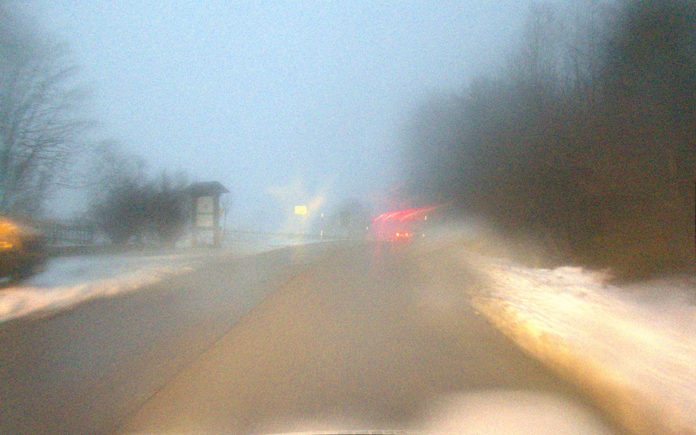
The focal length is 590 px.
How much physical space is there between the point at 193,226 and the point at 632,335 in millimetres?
21811

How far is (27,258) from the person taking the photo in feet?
35.5

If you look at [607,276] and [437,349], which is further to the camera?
[607,276]

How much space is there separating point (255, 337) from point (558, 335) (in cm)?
362

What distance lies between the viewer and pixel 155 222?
24.1 m

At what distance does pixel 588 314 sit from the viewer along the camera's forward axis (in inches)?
335

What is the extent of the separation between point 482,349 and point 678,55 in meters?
6.77

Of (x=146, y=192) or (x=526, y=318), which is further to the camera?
(x=146, y=192)

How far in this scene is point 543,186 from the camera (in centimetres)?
1953

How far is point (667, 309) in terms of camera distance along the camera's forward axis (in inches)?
321

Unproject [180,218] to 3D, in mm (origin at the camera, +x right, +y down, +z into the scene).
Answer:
(-7193, 156, 24344)

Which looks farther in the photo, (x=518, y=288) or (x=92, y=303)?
(x=518, y=288)

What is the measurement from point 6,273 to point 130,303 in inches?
102

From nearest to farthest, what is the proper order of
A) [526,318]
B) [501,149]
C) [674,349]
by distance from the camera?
[674,349], [526,318], [501,149]

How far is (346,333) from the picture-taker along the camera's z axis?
24.9 feet

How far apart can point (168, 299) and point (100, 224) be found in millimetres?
14060

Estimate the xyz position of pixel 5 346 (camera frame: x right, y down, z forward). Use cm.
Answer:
(-393, 143, 662)

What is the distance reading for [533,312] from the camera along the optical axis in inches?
321

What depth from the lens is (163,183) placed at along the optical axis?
1005 inches

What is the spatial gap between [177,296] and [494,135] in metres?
12.6

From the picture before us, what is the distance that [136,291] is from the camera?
471 inches

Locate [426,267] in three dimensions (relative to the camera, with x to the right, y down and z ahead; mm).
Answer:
(2215, 1562, 17893)

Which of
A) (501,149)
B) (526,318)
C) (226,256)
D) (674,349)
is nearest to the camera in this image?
(674,349)
